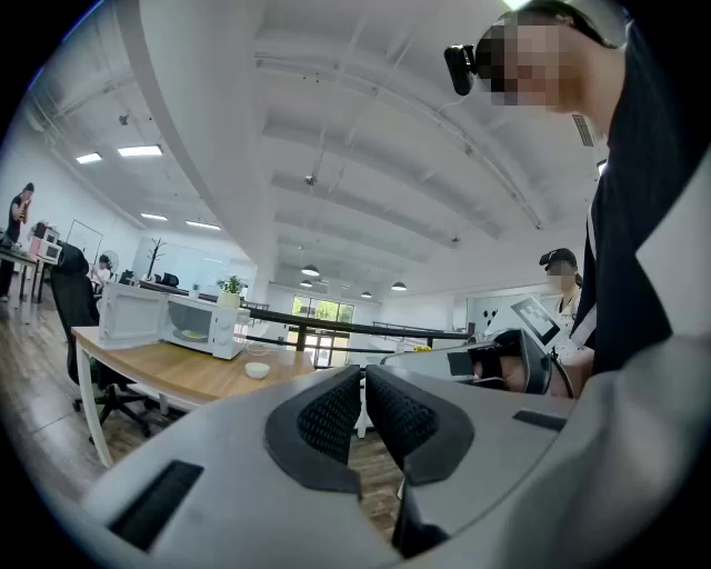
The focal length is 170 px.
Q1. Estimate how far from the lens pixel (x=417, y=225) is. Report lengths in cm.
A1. It's about 425.4cm away.

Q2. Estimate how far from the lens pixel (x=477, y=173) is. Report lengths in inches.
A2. Maybe 87.8in.

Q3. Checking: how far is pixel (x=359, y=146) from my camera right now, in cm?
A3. Roughly 225.5cm.

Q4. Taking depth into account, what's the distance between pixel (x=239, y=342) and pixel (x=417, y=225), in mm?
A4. About 4557mm.

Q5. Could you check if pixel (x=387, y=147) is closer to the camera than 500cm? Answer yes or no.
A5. Yes

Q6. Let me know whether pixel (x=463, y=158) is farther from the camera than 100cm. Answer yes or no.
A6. Yes

